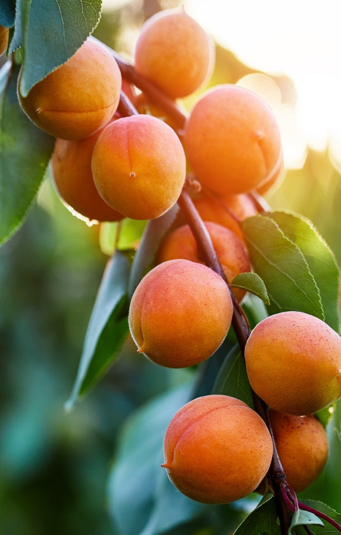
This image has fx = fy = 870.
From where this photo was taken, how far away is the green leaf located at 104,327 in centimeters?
about 42.5cm
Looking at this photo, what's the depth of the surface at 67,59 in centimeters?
about 32.9cm
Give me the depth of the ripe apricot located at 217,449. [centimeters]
about 31.8cm
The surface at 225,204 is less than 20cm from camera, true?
no
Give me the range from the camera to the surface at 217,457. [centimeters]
about 31.8cm
